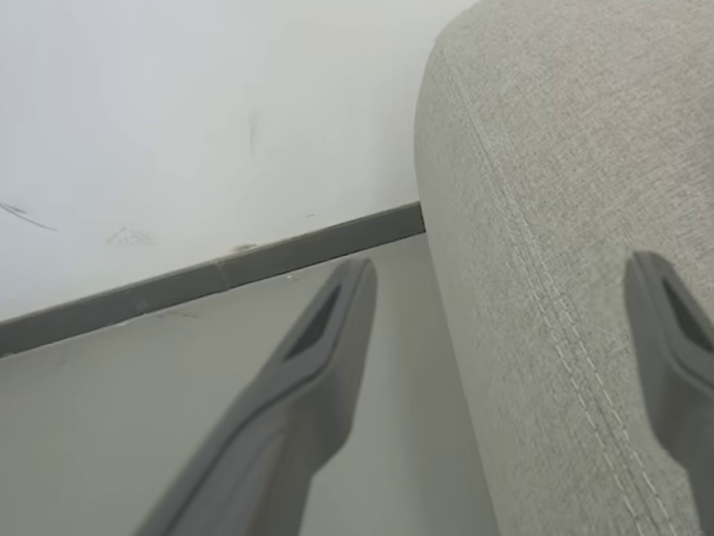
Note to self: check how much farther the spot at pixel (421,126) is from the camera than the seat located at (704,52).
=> 17.1 cm.
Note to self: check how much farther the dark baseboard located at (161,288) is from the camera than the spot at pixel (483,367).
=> 55.7 cm.
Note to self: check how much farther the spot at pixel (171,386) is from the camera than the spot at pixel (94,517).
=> 10.7 cm.
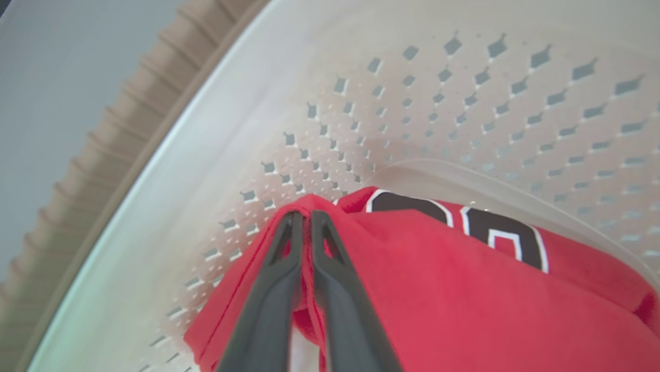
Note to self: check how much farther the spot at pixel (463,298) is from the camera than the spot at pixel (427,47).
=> 3.5 cm.
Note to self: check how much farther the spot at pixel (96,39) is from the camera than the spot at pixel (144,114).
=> 23.0 cm.
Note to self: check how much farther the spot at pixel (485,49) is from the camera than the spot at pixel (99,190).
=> 3.2 cm.
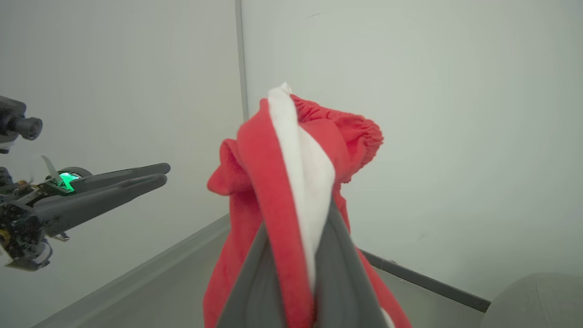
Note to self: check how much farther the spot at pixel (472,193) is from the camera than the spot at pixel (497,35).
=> 11.2 cm.
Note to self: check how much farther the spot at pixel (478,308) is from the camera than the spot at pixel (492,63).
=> 15.4 cm.
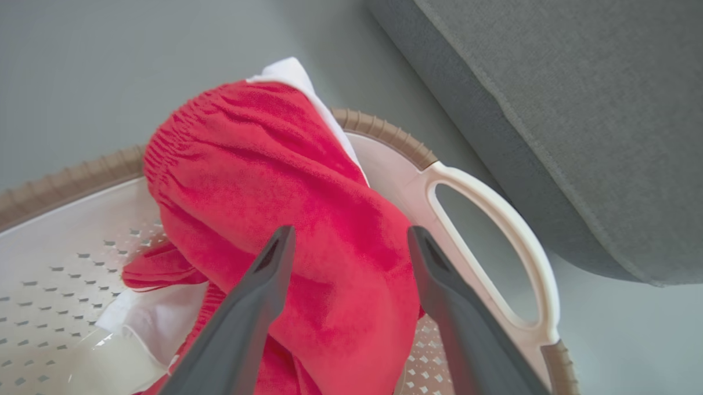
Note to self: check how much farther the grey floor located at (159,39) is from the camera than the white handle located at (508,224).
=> 19.7 cm.
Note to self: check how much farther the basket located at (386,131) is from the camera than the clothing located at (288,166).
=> 4.1 cm.
